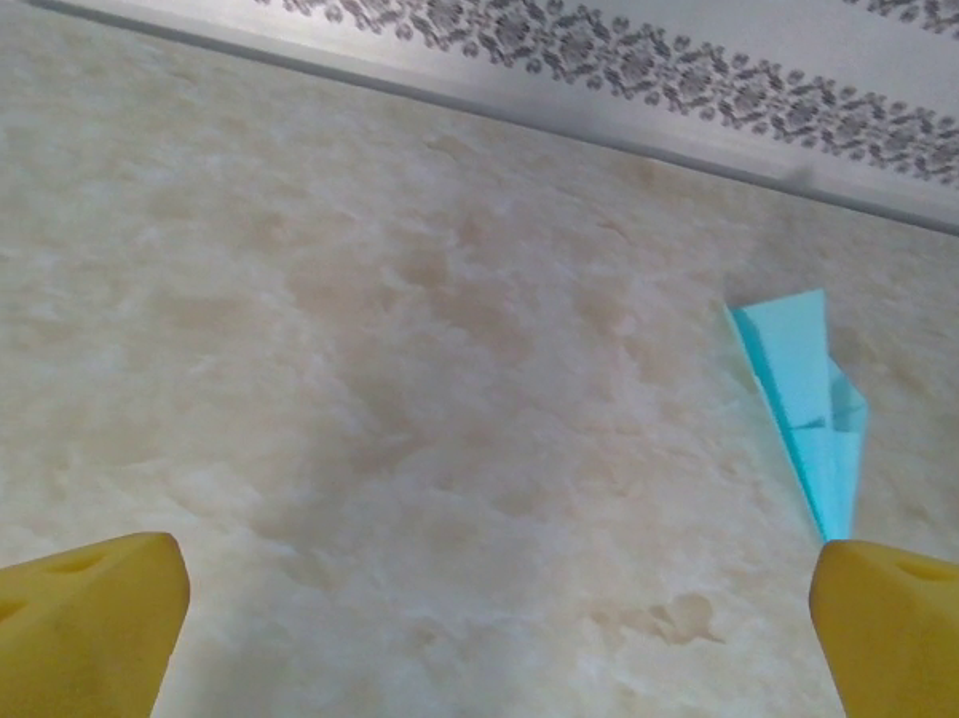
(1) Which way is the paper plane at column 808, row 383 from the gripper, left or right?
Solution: right
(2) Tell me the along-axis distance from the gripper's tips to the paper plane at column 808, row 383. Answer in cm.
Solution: 30.9
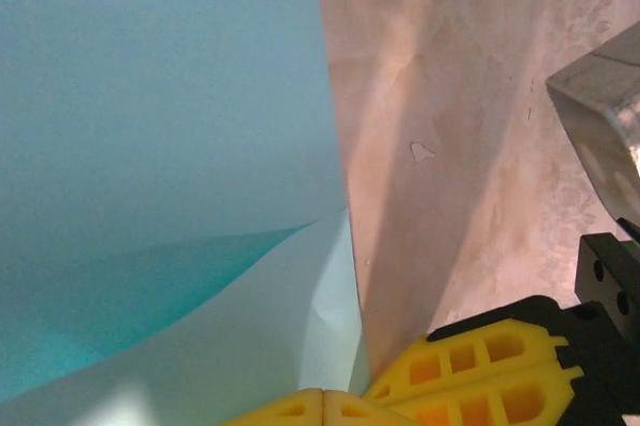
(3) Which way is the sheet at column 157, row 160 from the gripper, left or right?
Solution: left
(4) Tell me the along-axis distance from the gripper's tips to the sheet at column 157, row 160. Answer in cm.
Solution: 0.6
